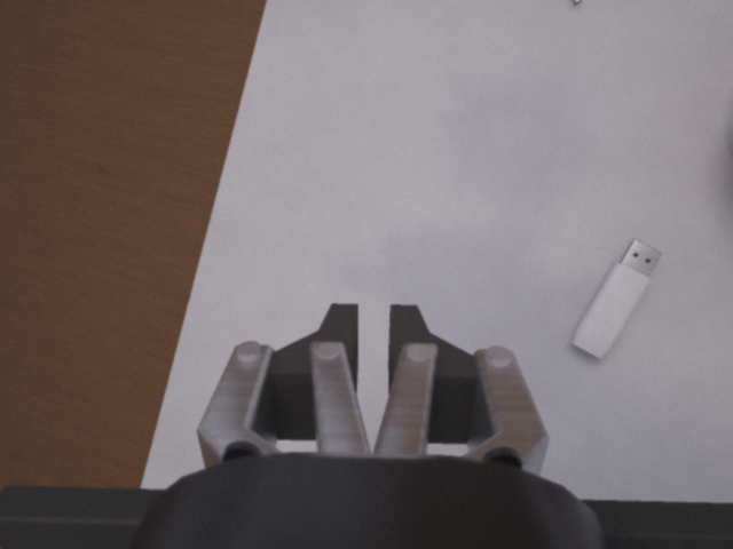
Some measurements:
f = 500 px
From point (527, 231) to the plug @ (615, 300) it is 4.7 centimeters.
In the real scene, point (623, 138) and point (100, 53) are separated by 142.3 centimeters, point to point.
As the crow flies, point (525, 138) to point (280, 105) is 12.3 centimeters.
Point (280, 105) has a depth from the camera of 25.8 centimeters.
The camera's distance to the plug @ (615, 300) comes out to 21.0 centimeters.
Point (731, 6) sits 21.2 centimeters from the camera.
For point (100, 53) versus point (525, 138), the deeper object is point (100, 53).
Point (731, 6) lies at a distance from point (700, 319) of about 13.4 centimeters.
